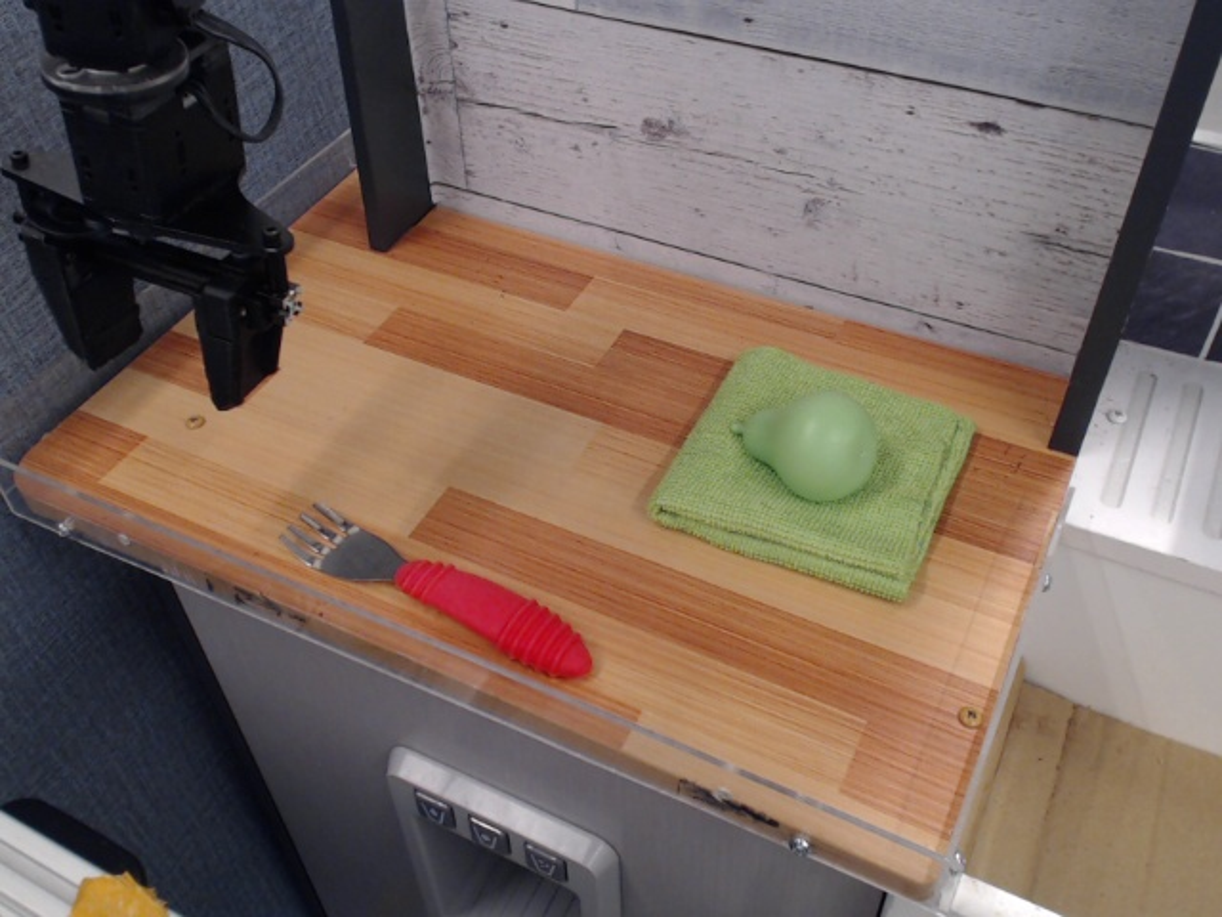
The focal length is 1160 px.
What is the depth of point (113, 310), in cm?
39.6
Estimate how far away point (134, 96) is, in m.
0.315
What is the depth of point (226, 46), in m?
0.348
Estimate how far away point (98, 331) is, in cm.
39.2
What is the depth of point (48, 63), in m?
0.318
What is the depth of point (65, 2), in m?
0.305
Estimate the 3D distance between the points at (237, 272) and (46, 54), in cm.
7.7
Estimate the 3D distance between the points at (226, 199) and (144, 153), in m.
0.033
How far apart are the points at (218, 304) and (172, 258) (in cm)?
2.9
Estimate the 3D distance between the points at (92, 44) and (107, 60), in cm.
0.5
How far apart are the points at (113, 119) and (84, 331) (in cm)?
8.8
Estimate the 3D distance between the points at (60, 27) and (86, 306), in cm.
10.1
